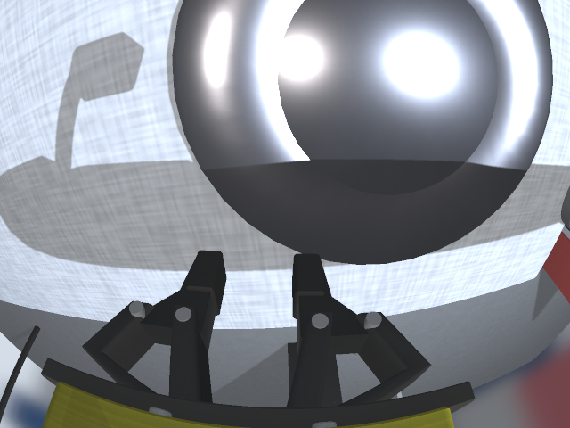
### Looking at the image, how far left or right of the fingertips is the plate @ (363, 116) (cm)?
right: 5.6 centimeters

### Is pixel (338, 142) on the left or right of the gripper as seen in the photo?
right

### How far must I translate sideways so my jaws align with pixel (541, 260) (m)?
right: 0.359 meters

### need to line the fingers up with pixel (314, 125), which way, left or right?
right

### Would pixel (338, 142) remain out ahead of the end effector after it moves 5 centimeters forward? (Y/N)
Y

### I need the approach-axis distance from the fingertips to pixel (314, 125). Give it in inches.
approximately 3.4 inches

